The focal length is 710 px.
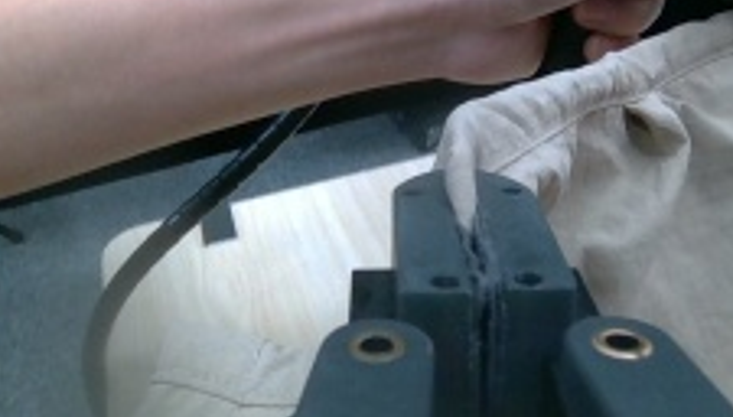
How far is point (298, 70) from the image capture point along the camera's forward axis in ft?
0.72

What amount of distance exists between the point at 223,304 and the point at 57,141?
0.21m

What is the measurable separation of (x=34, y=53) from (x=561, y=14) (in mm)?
182

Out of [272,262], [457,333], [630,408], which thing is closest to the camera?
[630,408]

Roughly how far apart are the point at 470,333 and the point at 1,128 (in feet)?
0.56

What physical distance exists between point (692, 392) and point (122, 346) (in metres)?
0.37

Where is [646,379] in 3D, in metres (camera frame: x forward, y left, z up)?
(0.065, -0.026, -0.016)

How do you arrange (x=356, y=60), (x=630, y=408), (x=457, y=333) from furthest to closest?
(x=356, y=60), (x=457, y=333), (x=630, y=408)

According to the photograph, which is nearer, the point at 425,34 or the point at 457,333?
the point at 457,333

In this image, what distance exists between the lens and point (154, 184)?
5.450 ft

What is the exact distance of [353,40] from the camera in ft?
0.73

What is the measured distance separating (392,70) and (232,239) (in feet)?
0.79

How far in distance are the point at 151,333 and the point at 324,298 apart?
0.10 meters

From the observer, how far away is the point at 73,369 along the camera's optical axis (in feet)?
4.08

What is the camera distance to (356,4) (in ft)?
0.71

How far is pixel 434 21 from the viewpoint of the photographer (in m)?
0.23

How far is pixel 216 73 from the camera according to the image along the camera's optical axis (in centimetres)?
21.3

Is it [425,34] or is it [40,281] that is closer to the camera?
[425,34]

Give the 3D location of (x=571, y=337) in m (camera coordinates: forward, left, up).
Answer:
(0.072, -0.021, -0.013)

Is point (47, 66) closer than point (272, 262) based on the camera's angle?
Yes

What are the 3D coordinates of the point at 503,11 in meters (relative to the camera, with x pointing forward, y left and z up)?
(0.222, -0.044, 0.063)

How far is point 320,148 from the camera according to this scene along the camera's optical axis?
161.7 cm

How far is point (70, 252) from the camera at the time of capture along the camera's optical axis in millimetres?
1480
